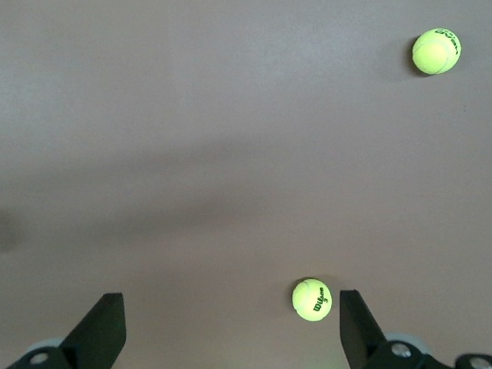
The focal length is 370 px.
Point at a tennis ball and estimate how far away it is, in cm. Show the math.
Position in the image: (436, 50)
Edges: (436, 28), (436, 73)
Apparent size = 73 − 28 = 45 px
Actual size ≈ 6.5 cm
Distance = focal length × actual size / apparent size = 370 × 6.5 / 45 = 53.4 cm
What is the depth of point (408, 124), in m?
0.612
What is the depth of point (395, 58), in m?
0.590
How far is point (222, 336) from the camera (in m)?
0.693
